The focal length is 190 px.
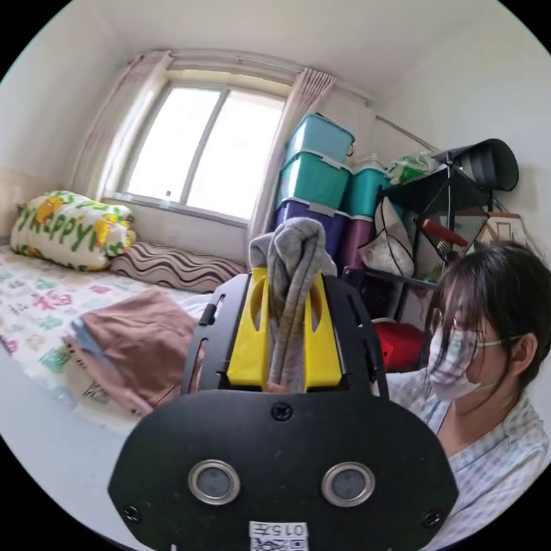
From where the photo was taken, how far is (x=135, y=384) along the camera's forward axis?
13.00 inches

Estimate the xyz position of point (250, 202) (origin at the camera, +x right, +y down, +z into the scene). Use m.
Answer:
(-0.243, -0.691, 1.729)

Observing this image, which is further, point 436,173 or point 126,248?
point 126,248

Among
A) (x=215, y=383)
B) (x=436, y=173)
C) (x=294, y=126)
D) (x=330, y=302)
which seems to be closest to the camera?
(x=215, y=383)

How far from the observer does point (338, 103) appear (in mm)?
1431

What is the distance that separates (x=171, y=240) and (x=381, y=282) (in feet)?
5.416

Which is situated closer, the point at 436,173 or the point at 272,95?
the point at 436,173

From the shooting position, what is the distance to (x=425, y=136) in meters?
0.896

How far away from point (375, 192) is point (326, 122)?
569 mm

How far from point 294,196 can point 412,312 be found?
1.021m

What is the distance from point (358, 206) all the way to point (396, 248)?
416mm

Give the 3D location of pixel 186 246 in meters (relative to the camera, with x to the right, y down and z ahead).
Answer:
(-0.760, -0.239, 1.500)

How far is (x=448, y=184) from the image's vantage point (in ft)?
1.368

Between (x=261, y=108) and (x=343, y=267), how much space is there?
1877mm

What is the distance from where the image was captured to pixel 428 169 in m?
0.592

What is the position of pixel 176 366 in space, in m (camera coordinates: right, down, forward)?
(-0.251, 0.231, 0.417)

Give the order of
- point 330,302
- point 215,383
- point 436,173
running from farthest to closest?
point 436,173 > point 330,302 > point 215,383

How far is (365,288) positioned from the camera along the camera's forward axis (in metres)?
1.086

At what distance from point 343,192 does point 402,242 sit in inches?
20.20

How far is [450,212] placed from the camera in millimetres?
432

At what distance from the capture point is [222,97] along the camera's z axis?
4.712 feet

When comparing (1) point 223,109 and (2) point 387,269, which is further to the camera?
(1) point 223,109

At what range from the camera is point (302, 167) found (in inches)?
39.09
